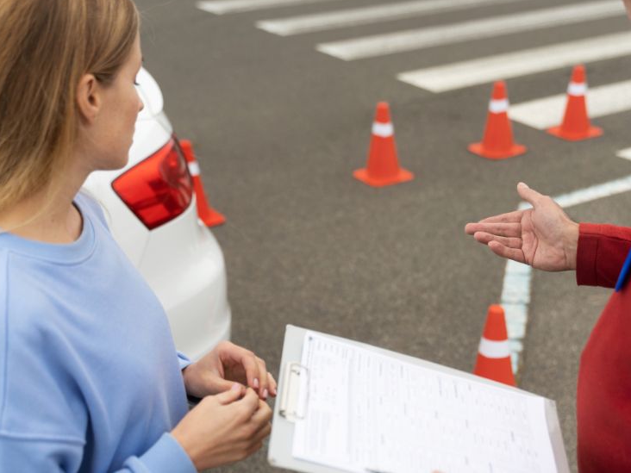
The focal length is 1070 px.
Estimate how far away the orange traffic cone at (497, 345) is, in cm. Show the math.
Opposite edges: (494, 304), (507, 385)
Real span ≈ 31.9 cm
Span in pixels = √((507 − 494)² + (385 − 304)²) = 82 px
Depth = focal length × real span / span in pixels = 1070 × 31.9 / 82 = 416.3 cm
